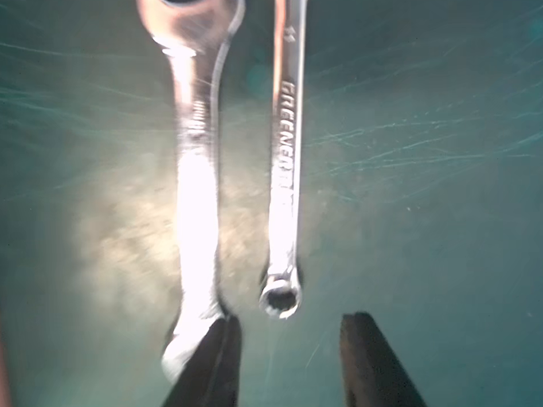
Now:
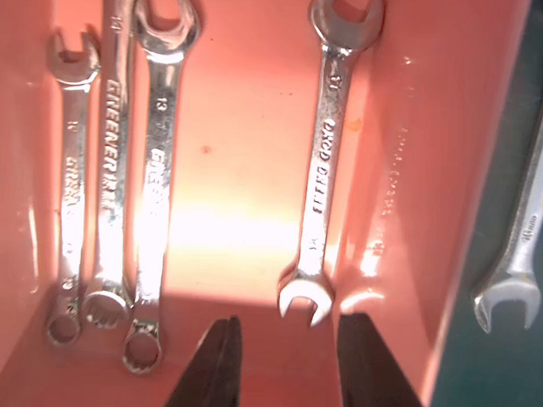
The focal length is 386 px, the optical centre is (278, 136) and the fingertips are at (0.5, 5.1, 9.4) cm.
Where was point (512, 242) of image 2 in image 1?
[180, 293]
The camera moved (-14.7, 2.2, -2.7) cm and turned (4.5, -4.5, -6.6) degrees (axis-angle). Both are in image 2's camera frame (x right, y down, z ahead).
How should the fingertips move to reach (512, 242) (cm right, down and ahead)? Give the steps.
In image 1: (180, 293)
Lens distortion: small
Corrected for the turn = (180, 293) rotated by (-4.5, 4.5, 6.6) degrees = (190, 315)
Disparity in x = 190 - 512 = -322 px
Pixels from centre = 190 - 278 = -88 px
Depth = (focal length * move right - pixels from centre * move ahead) / disparity = (386 * (-14.7) - (-88) * (-2.7)) / (-322) = (-5674.2 - 237.6) / (-322) = -5911.8 / (-322) = 18.4 cm
Right of the camera ≈ 11.2 cm
Down from the camera ≈ 4.7 cm
Offset = (right, down, depth) - fingertips = (11.2, 4.7, 18.4) - (0.5, 5.1, 9.4) = (10.7, -0.4, 9.0) cm
Would the fingertips close on that exact spot? no
